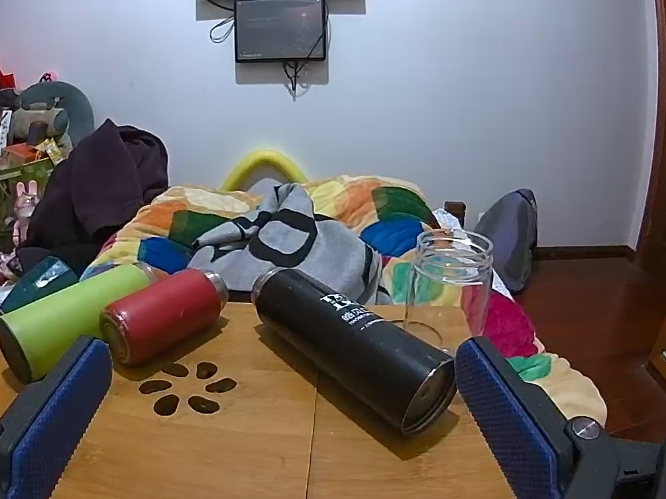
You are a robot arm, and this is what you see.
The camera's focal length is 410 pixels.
> What would you say the width of the black flask is?
Roughly 5.9 cm
> Given the black flask and the red cup at pixel (164,317), return the one farther from the camera.
The red cup
> From the camera's point of view, is the lime-green cup at pixel (64,320) or the dark green cup at pixel (41,280) farther away?
The dark green cup
> Tell me how far into the scene the paw-shaped cutout sits, measured from the camera.
Roughly 32.0 cm
